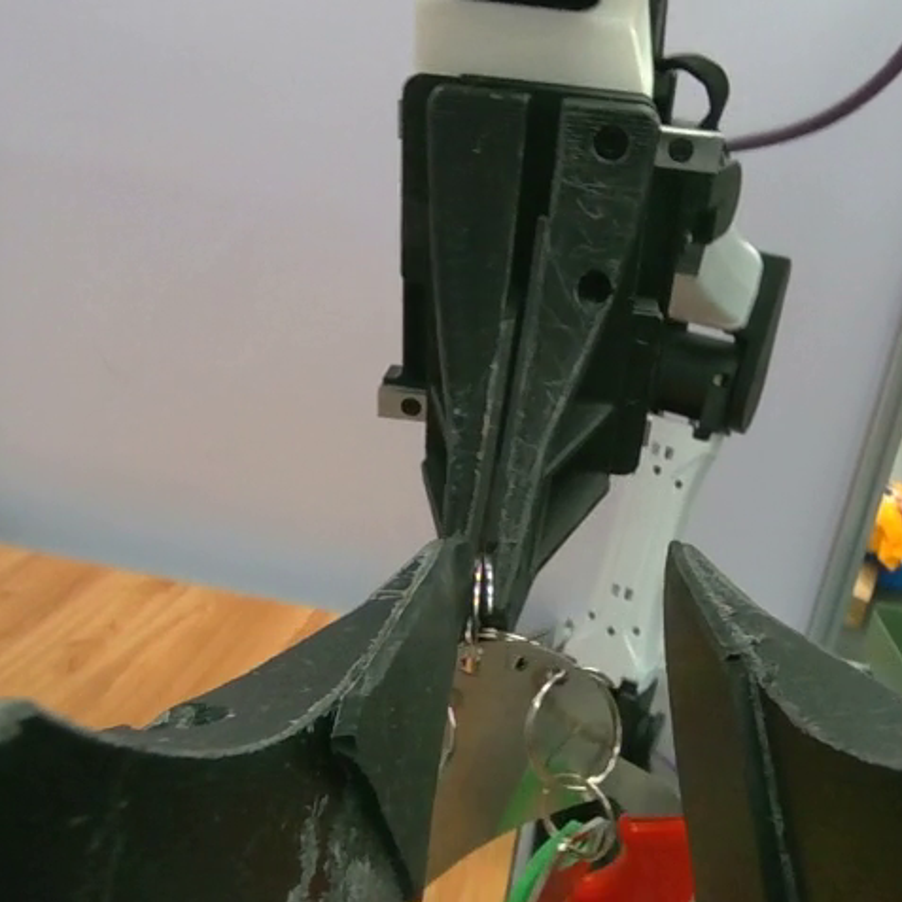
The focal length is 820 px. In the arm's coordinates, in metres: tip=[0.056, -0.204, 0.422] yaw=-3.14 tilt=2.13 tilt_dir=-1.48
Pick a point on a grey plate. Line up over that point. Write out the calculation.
Grey plate: pixel (494, 757)
Going straight down, the gripper lands at: (537, 685)
Offset right in the image ≈ -0.006 m
Offset up in the image ≈ -0.004 m
Image right, in the arm's axes = (cos(yaw), sin(yaw)) = (cos(-3.14), sin(-3.14)) = (-1.000, -0.002)
Image up, in the arm's axes = (-sin(yaw), cos(yaw)) = (0.002, -1.000)
Move = offset right × image right + offset up × image up = -0.006 × (-1.000, -0.002) + (-0.004) × (0.002, -1.000) = (0.006, 0.004) m
Target = tip + move = (0.056, -0.204) + (0.006, 0.004) = (0.062, -0.200) m
Length of the move = √(0.006² + 0.004²) = 0.007 m
Lined up already (within 0.02 m)? 0.007 < 0.02, so yes
